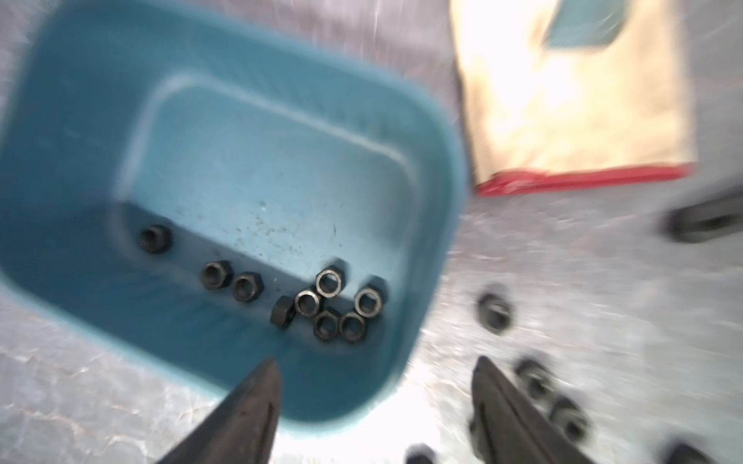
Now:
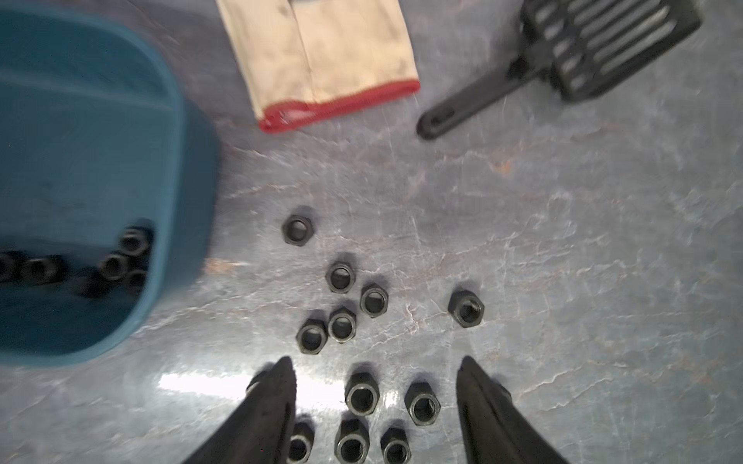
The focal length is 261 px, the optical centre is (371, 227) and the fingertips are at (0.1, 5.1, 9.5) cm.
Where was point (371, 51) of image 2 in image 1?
[628, 125]
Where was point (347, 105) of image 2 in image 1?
[584, 181]
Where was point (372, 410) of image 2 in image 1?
out of view
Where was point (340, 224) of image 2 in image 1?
[540, 316]
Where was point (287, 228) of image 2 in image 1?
[487, 309]
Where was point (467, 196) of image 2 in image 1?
[719, 325]
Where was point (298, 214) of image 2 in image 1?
[496, 293]
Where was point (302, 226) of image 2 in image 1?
[501, 310]
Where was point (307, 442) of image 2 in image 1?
out of view
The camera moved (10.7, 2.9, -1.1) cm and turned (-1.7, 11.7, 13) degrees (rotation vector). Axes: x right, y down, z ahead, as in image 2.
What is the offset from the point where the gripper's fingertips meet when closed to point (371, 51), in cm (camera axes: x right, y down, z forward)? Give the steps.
Match in image 1: (628, 125)
Lens distortion: small
With the camera's turn undone = (628, 125) rotated by (1.7, -11.7, -13) degrees = (518, 89)
Disparity in x = 518 - 371 = 147 px
Pixels from centre = 518 - 371 = 147 px
Depth = (focal length × move right - pixels from centre × move ahead) / disparity = (261 × 10.7 - 147 × (-1.1)) / 147 = (2792.7 - (-161.7)) / 147 = 2954.4 / 147 = 20.1 cm
Right of the camera ≈ 0.0 cm
Down from the camera ≈ -12.7 cm
Offset = (right, down, depth) - fingertips = (0.0, -12.7, 20.1) - (0.1, 5.1, 9.5) = (-0.1, -17.8, 10.6) cm
Between the fingers? no
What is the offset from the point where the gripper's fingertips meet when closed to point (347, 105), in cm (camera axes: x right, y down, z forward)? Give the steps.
Match in image 1: (584, 181)
Lens distortion: small
With the camera's turn undone = (584, 181) rotated by (1.7, -11.7, -13) degrees = (495, 143)
Disparity in x = 495 - 347 = 148 px
Pixels from centre = 495 - 371 = 124 px
Depth = (focal length × move right - pixels from centre × move ahead) / disparity = (261 × 10.7 - 124 × (-1.1)) / 148 = (2792.7 - (-136.4)) / 148 = 2929.1 / 148 = 19.8 cm
Right of the camera ≈ -1.8 cm
Down from the camera ≈ -8.7 cm
Offset = (right, down, depth) - fingertips = (-1.8, -8.7, 19.8) - (0.1, 5.1, 9.5) = (-1.9, -13.8, 10.3) cm
Between the fingers? no
